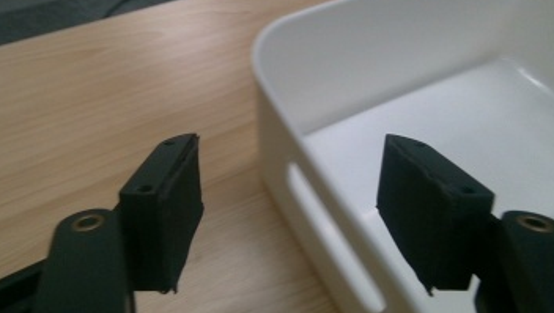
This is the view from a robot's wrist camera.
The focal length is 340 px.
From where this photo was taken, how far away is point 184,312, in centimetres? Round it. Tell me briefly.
Around 18 cm.
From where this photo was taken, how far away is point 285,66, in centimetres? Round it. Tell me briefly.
Around 20 cm.
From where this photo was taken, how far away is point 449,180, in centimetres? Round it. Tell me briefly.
Around 8 cm.
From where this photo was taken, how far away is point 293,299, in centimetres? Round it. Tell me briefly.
Around 19 cm.
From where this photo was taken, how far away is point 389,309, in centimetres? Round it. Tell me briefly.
Around 12 cm.
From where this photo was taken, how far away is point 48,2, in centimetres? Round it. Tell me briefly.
Around 129 cm.
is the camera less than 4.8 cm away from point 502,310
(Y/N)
N
